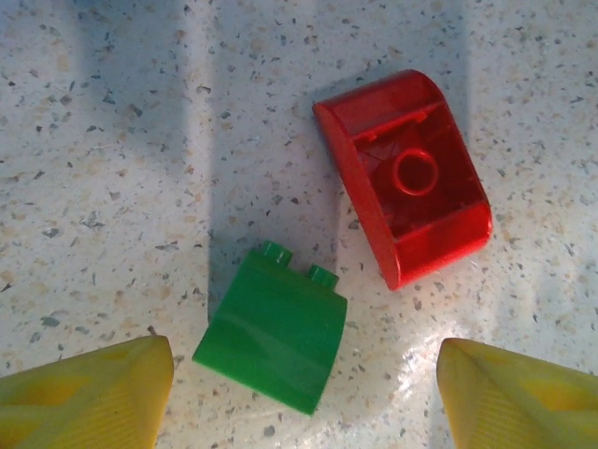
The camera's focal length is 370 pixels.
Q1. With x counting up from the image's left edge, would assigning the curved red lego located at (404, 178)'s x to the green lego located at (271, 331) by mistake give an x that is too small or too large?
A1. Too large.

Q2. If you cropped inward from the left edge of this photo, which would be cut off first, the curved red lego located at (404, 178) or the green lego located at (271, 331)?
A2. The green lego.

